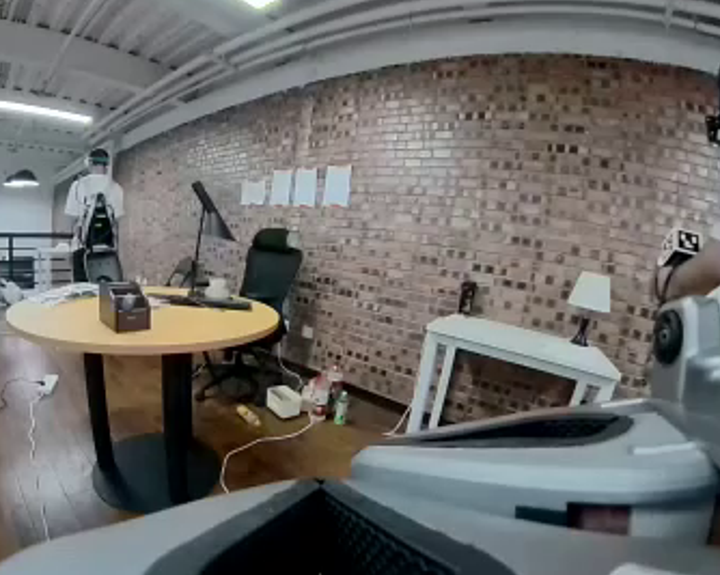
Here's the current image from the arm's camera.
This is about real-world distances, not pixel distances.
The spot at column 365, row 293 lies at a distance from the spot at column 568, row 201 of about 140 cm.
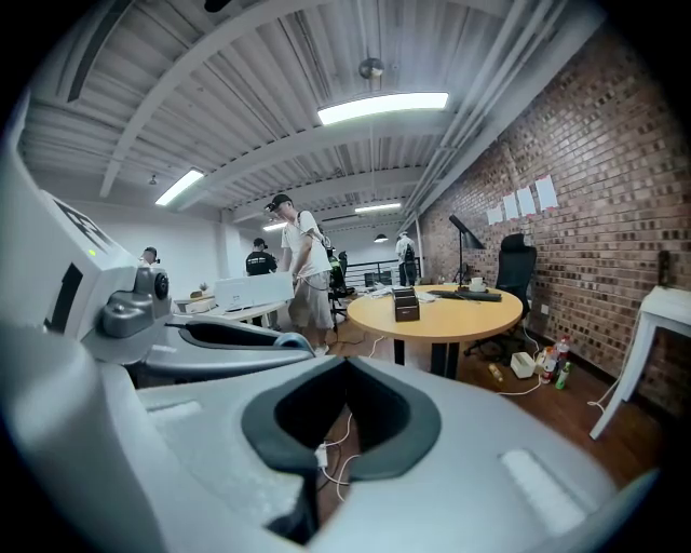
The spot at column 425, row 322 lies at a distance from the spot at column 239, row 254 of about 517 cm.
